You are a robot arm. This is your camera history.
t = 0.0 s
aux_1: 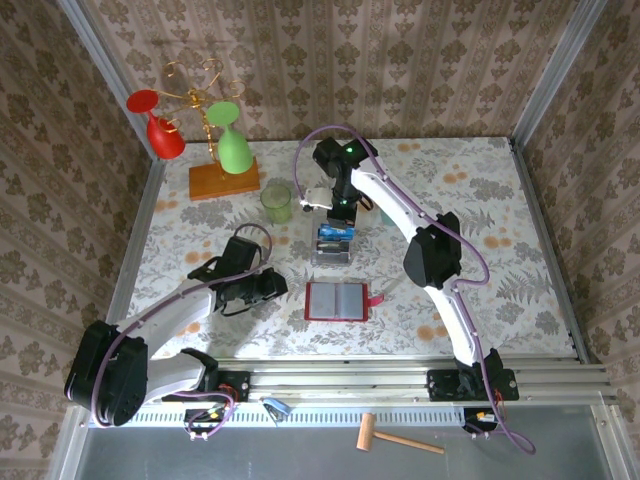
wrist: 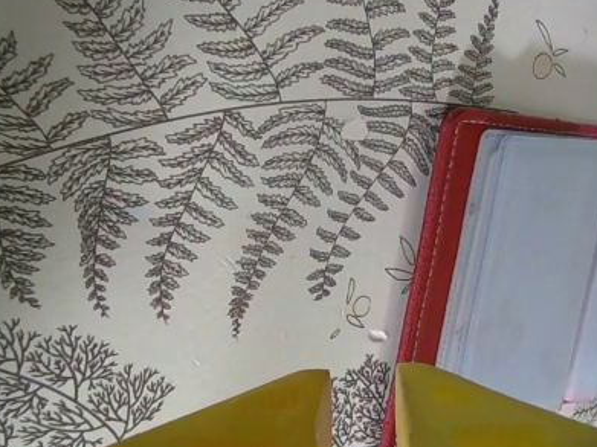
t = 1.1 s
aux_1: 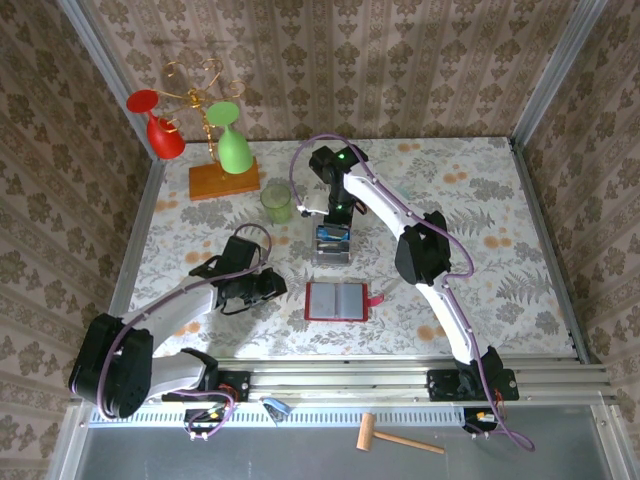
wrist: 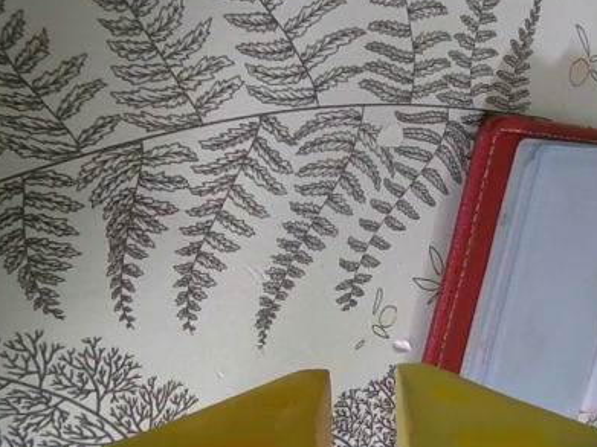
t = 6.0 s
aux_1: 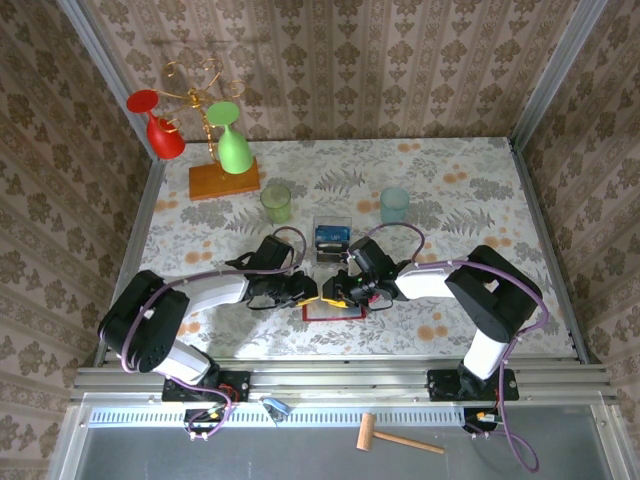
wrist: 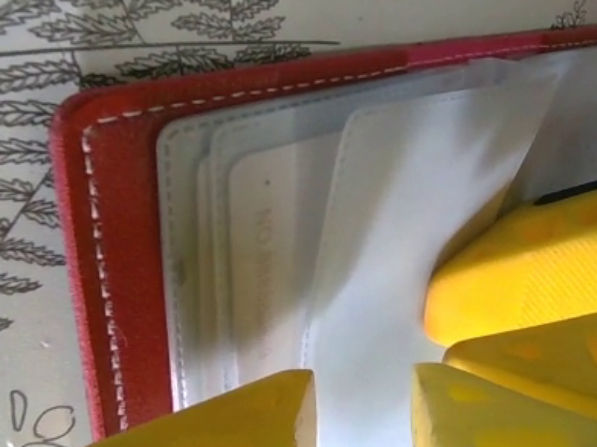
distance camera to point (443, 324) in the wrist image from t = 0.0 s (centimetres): 16.3
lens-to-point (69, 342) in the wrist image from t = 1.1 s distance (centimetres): 11.3
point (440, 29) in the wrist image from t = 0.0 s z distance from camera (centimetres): 14.4
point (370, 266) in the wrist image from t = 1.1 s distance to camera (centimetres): 14.4
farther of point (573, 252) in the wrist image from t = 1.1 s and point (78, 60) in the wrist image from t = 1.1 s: point (573, 252) in the wrist image from t = 1.1 s
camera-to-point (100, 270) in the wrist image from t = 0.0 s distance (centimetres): 12.1
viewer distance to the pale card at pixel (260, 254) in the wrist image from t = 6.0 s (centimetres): 9.6
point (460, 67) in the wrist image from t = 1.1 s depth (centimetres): 13.7
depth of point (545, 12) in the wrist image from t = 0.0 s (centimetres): 16.1
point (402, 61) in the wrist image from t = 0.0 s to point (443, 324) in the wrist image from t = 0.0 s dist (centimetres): 7.2
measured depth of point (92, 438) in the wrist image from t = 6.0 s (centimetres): 9.4
